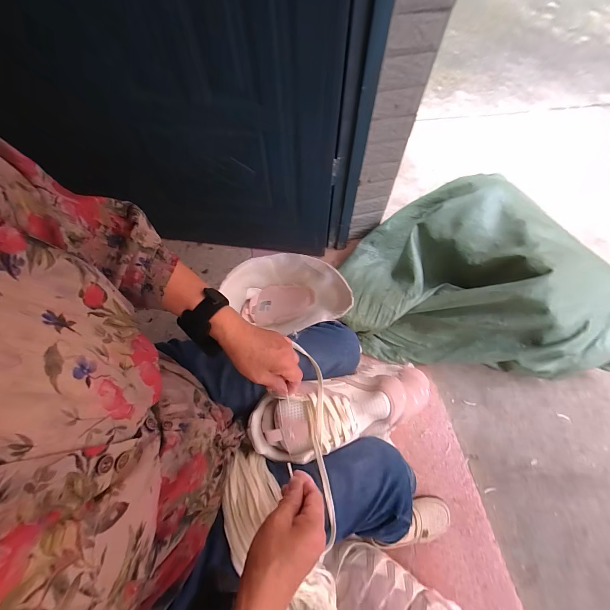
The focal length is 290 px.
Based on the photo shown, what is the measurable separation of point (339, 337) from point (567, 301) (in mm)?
620

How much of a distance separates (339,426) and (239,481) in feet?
0.495

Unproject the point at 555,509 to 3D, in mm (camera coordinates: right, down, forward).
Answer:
(674, 550, 772)

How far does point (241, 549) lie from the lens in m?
0.328

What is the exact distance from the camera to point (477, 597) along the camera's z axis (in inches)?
26.29

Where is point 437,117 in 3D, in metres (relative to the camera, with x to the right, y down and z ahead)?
(0.820, -1.158, 1.771)

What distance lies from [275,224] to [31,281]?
30.36 inches

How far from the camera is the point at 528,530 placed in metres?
0.749

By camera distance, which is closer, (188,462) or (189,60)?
(188,462)

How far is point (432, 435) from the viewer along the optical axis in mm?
819

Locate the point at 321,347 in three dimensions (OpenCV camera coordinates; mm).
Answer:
(26, 69, 460)

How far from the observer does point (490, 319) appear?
0.766 metres

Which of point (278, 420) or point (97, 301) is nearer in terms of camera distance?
point (97, 301)

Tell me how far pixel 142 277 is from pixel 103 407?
15.5 cm

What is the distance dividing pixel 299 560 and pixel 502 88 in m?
2.630

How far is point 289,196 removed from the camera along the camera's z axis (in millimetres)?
808

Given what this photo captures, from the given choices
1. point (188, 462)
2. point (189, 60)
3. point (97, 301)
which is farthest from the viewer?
point (189, 60)

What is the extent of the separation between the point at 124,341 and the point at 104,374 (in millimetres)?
38

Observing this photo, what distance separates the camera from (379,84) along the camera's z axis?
0.638 metres

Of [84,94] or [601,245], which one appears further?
[601,245]

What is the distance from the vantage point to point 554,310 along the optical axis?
0.690 meters

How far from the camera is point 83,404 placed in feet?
0.616

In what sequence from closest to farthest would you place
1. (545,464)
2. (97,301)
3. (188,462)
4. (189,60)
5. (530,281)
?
(97,301) → (188,462) → (189,60) → (530,281) → (545,464)
